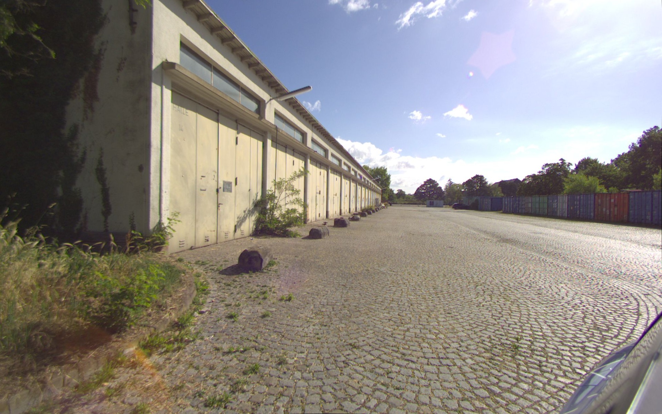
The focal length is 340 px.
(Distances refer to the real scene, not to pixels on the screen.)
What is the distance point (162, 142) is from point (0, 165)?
3.43 m

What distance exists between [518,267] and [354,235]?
6.54 meters

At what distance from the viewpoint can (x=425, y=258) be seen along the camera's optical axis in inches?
338

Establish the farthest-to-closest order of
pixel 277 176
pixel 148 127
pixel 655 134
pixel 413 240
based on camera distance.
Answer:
pixel 655 134 → pixel 277 176 → pixel 413 240 → pixel 148 127

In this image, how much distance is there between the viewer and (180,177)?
7947 millimetres

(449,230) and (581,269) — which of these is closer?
(581,269)

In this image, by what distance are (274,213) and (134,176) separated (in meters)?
6.58

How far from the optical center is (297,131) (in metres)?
17.2

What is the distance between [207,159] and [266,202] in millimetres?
4024

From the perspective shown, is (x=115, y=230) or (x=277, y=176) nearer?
(x=115, y=230)

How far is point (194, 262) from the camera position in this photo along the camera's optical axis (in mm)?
6936

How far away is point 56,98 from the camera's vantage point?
708cm

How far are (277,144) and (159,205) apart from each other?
779cm

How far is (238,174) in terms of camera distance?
35.6 ft

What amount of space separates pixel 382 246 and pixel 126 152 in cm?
707

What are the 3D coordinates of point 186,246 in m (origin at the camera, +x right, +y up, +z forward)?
(-3.35, -0.99, 8.16)

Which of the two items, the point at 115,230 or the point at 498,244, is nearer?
the point at 115,230

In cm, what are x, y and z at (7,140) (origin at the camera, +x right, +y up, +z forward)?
(-656, 123, 703)

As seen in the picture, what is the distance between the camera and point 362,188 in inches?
1997

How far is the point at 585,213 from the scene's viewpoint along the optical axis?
35.2 metres

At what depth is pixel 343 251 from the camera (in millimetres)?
9053

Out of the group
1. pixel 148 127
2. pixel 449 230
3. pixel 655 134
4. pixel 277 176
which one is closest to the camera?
pixel 148 127

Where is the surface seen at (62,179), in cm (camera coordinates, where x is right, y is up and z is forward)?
(-551, 48, 715)
